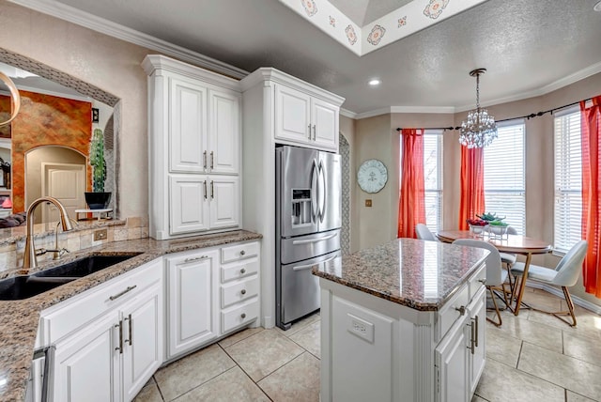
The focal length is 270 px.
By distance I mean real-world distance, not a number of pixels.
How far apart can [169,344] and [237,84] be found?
7.69ft

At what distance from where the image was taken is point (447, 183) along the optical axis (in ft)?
14.0

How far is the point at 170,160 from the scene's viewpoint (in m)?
2.24

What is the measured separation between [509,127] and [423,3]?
105 inches

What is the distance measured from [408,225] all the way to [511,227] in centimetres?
132

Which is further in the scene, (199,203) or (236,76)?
(236,76)

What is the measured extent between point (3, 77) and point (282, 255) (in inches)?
96.2

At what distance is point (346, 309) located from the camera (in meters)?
1.29

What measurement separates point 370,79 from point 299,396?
3230 mm

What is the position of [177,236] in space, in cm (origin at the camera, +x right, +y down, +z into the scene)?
(-106, 30, 230)

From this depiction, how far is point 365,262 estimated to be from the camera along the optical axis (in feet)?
5.16

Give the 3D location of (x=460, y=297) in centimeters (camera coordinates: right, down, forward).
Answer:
(81, 48, 134)

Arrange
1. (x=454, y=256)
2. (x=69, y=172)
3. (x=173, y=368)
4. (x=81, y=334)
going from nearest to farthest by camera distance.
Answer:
(x=81, y=334) → (x=454, y=256) → (x=173, y=368) → (x=69, y=172)

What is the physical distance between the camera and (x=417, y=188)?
4238 mm

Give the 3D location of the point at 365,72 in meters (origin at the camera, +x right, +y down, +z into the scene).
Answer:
(0.74, -1.46, 3.03)

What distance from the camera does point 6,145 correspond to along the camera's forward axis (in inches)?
143

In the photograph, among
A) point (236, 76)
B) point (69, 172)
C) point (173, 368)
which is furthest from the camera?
point (69, 172)

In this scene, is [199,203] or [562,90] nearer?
[199,203]

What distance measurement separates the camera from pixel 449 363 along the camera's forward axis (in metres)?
1.21

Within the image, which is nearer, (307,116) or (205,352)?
(205,352)

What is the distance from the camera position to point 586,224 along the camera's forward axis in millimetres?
2967

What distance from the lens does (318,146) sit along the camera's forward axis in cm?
296

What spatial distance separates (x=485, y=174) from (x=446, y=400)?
12.4ft
